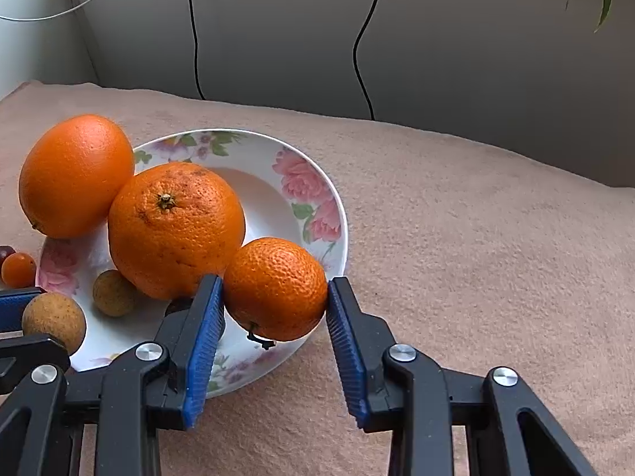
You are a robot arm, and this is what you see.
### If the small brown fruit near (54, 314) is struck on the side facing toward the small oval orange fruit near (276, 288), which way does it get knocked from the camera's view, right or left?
Left

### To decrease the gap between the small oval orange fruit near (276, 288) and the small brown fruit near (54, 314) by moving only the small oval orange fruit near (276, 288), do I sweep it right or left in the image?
Left

